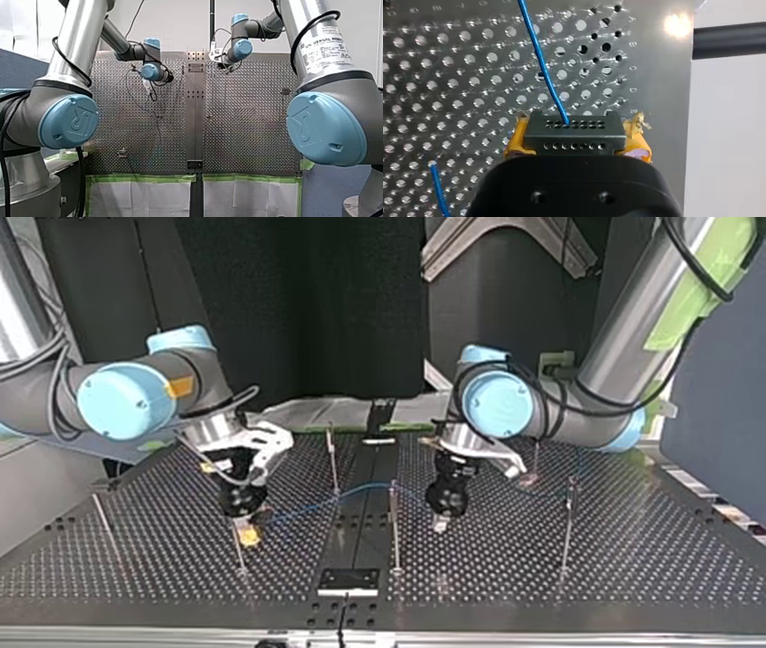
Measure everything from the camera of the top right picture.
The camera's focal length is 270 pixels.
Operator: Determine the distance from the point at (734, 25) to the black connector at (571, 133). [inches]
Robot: approx. 8.5 inches
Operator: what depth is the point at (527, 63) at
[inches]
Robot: approx. 9.4 inches
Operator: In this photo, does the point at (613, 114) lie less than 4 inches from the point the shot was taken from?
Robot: no
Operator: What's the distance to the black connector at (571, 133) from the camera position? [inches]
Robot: approx. 4.8 inches
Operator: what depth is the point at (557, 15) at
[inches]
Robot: approx. 8.9 inches
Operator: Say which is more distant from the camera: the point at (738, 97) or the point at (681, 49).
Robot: the point at (738, 97)
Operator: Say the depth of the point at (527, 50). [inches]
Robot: approx. 9.2 inches
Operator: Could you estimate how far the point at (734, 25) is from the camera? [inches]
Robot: approx. 9.8 inches
